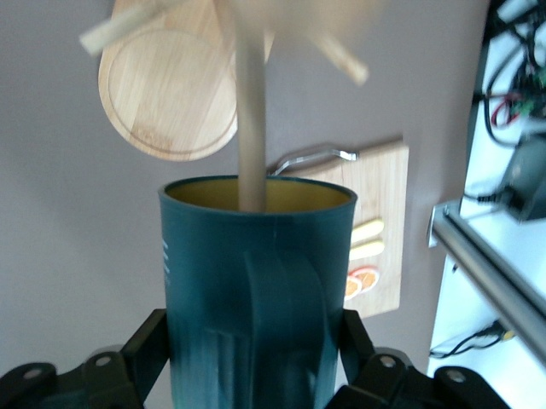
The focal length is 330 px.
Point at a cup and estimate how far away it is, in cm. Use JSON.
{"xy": [254, 280], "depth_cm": 9.9}
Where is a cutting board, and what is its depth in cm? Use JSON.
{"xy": [378, 175], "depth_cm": 40.7}
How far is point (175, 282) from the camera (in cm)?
11.2
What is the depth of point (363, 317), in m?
0.587
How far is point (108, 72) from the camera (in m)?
0.296
